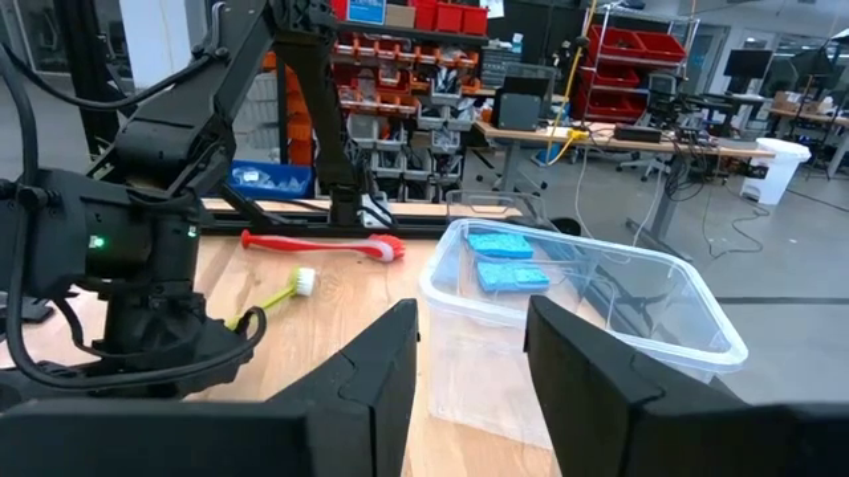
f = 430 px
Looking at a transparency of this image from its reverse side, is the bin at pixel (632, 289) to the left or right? left
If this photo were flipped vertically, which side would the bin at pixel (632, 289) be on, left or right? right
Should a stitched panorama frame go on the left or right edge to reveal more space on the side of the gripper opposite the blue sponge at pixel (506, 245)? left
